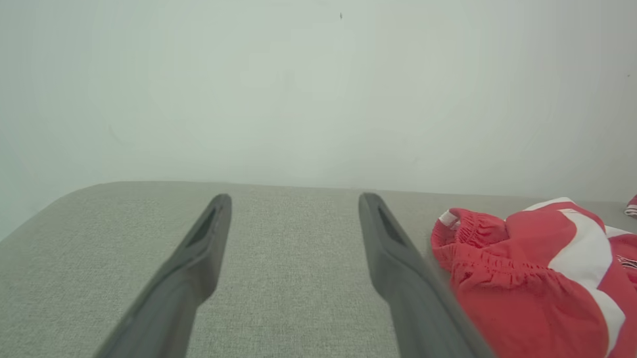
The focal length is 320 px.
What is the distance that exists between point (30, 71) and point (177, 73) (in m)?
0.260

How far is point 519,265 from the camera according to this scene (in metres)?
0.243

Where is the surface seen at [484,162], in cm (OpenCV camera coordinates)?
(33.2, -3.2, 66.7)

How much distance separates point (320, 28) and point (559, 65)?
44.1 centimetres

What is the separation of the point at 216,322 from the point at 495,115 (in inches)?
24.24

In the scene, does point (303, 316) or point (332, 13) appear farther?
point (332, 13)

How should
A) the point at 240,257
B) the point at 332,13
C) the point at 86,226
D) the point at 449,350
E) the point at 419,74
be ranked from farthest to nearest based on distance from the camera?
the point at 419,74 > the point at 332,13 > the point at 86,226 > the point at 240,257 > the point at 449,350

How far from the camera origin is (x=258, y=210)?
1.274 ft

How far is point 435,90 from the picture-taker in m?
0.599

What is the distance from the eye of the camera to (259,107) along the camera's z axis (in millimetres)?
575

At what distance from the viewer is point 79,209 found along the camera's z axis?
374mm

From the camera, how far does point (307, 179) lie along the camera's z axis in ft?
2.094

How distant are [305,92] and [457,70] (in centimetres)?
27.2

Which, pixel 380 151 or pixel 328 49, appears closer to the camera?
pixel 328 49

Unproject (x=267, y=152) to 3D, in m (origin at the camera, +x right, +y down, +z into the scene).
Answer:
(-0.099, -0.050, 0.609)

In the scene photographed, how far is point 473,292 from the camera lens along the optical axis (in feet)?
0.806

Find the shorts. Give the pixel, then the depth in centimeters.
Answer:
[535, 313], 22.8 centimeters

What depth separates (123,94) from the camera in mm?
539
